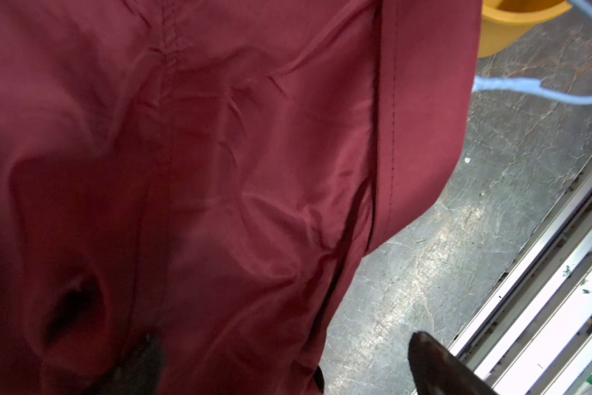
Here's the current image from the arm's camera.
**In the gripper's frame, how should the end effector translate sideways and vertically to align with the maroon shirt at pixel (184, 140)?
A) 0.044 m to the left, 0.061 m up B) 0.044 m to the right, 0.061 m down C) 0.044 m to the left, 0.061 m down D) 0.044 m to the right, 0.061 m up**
A) 0.044 m to the left, 0.061 m up

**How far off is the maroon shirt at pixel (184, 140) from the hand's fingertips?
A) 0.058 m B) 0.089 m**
B) 0.089 m

